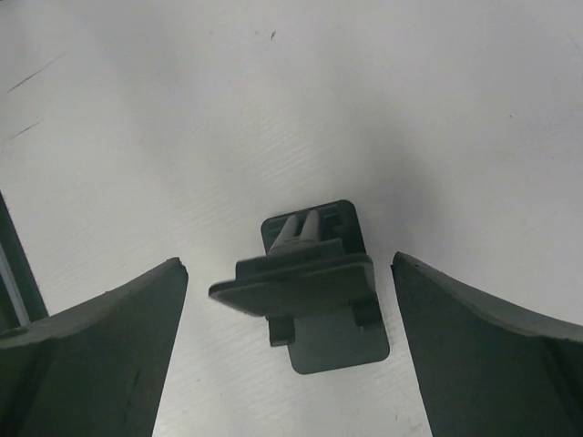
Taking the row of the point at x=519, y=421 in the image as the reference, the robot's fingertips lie above it.
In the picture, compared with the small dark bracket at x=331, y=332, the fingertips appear higher.
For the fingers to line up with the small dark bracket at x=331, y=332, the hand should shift 3 cm to the right.
